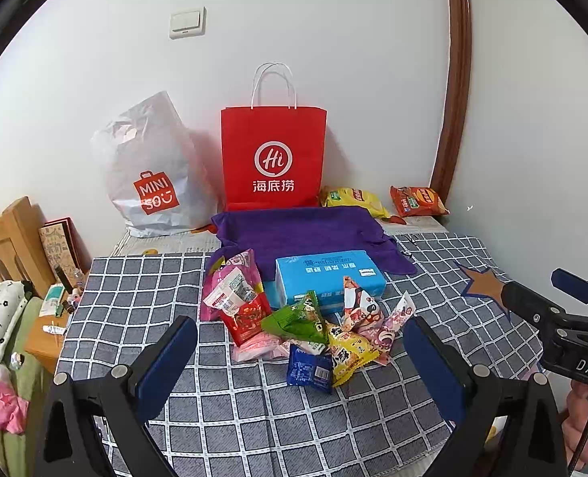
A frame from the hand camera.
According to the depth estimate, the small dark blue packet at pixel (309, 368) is 252 millimetres from the camera.
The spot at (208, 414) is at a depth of 217 millimetres.
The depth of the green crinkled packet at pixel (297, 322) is 273 millimetres.
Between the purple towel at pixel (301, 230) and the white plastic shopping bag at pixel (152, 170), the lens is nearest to the white plastic shopping bag.
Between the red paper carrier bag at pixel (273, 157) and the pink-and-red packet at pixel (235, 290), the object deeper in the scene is the red paper carrier bag.
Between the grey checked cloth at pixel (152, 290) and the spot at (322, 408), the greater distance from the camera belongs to the grey checked cloth at pixel (152, 290).
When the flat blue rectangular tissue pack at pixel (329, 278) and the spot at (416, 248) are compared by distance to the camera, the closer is the flat blue rectangular tissue pack at pixel (329, 278).
